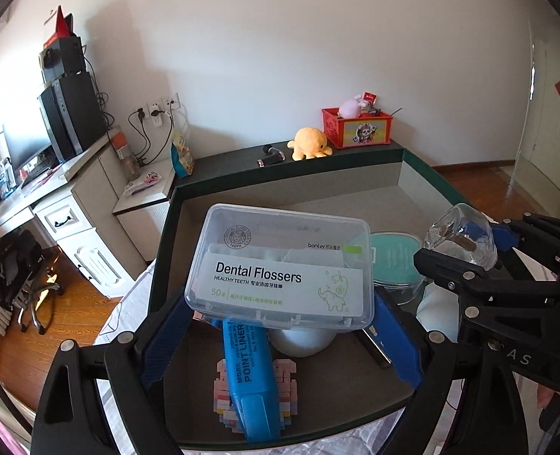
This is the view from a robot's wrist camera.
(1) please estimate depth for the blue highlighter at <250, 372>
Give it in cm.
Solution: 10.5
(2) does the teal round case at <393, 259> exceed 36 centimetres in distance from the camera
Solution: no
(3) how far between the teal round case at <393, 259> and pixel <258, 141>
Give it in cm.
Solution: 115.9
